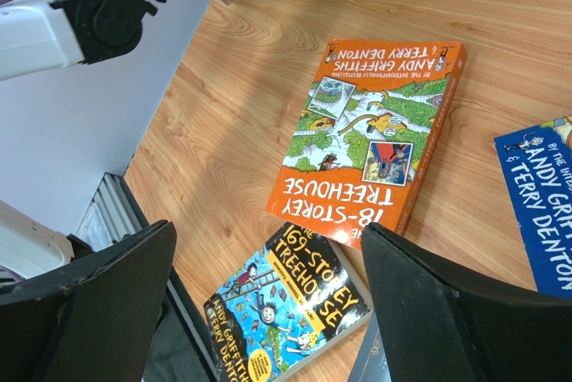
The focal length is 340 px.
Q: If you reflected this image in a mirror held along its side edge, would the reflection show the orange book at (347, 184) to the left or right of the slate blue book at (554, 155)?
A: Right.
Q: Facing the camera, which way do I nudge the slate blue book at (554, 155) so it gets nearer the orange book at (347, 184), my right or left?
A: Right.
